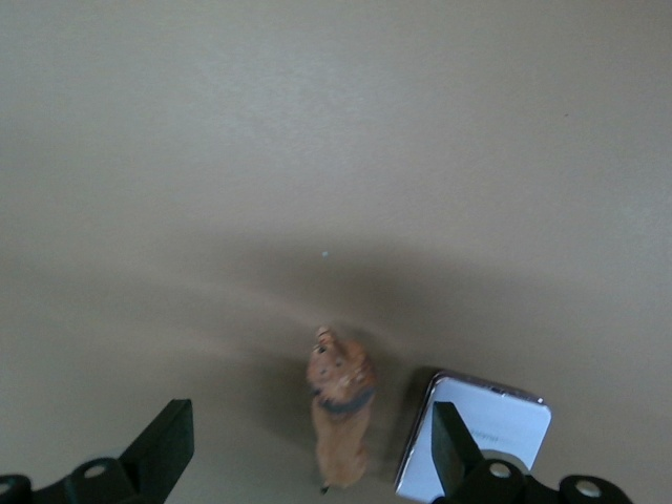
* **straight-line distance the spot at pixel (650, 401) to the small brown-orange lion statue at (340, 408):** 8.4 inches
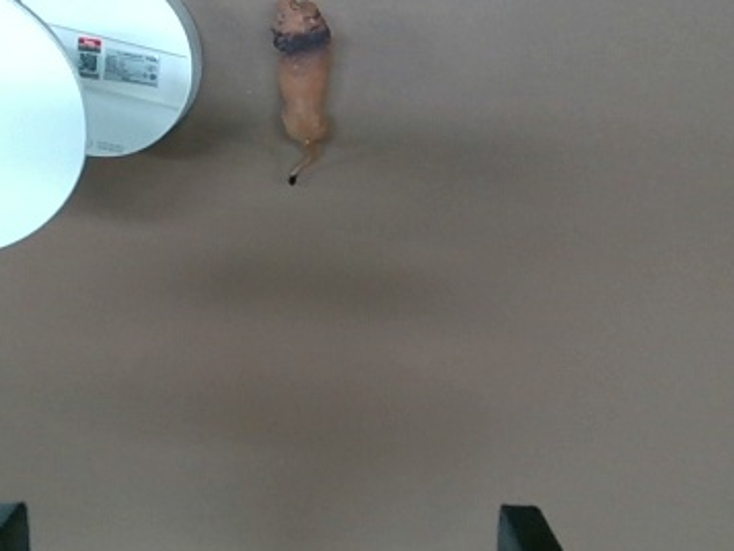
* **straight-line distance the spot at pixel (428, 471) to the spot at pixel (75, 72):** 16.9 inches
